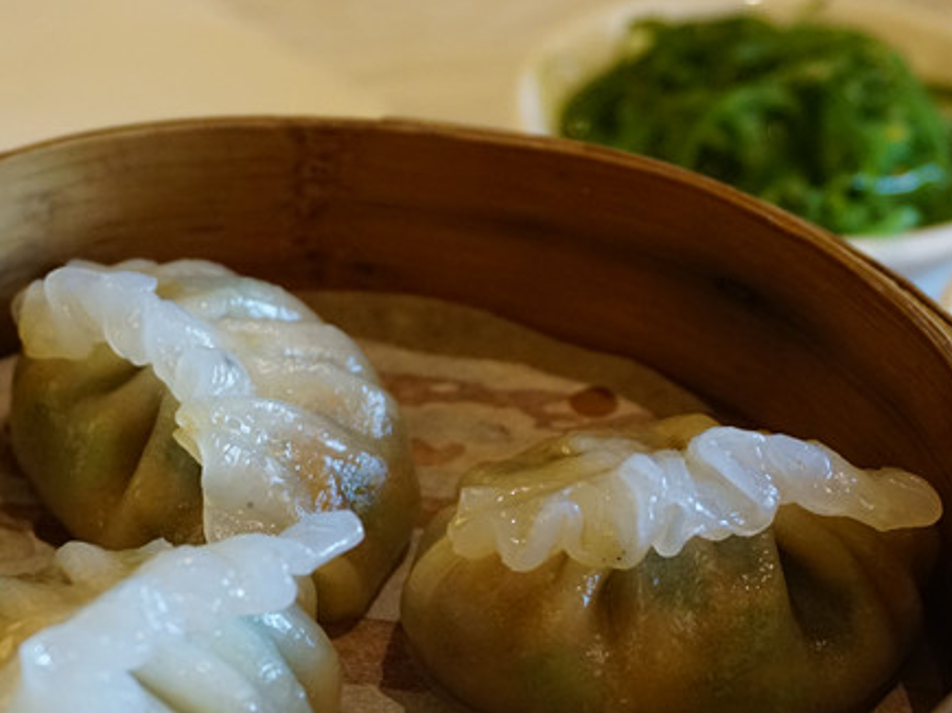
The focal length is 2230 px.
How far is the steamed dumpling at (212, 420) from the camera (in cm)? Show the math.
Edge pixels: (13, 446), (409, 446)
Actual size ≈ 4.9 cm
Apparent size = 409 - 13 = 396 px
Depth = focal length * actual size / apparent size = 2230 * 4.9 / 396 = 27.6 cm
